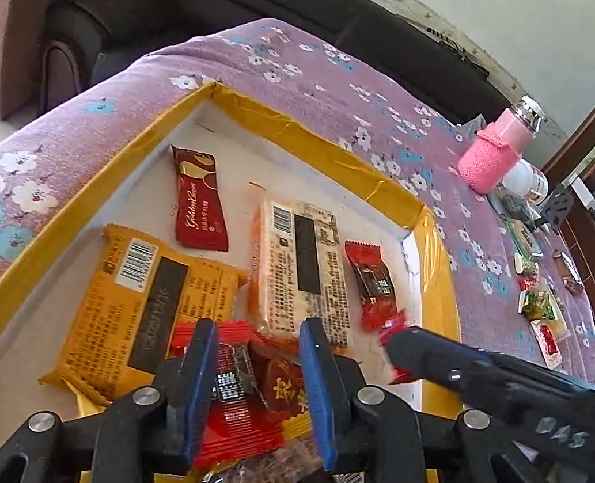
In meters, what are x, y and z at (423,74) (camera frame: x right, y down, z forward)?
(0.574, -0.727, 1.376)

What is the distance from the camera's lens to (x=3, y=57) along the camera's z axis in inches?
29.82

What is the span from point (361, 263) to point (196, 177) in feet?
0.414

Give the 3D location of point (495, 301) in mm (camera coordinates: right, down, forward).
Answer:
(230, 69, 361)

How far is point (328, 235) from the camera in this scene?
0.778 feet

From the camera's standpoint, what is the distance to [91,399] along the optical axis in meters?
0.106

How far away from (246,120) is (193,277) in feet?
0.515

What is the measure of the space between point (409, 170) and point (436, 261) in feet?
0.600

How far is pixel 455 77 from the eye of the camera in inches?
54.38

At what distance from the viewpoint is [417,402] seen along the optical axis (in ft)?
0.651

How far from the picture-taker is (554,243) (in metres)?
0.652

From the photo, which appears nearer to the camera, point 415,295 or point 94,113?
point 94,113

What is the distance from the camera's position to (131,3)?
0.961 meters

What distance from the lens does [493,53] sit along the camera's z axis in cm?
142.2

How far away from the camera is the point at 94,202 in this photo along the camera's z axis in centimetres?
15.2

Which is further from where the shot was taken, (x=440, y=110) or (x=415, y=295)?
(x=440, y=110)

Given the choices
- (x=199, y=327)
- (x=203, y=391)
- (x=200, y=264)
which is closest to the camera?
(x=203, y=391)

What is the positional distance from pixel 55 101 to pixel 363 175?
130.1cm

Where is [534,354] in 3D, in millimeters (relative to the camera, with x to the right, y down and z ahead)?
(292, 136, 346)

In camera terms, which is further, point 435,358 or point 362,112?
point 362,112

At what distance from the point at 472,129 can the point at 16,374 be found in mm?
1343

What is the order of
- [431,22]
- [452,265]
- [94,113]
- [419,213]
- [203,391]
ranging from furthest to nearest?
[431,22] → [452,265] → [419,213] → [94,113] → [203,391]

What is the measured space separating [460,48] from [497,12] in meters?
0.302
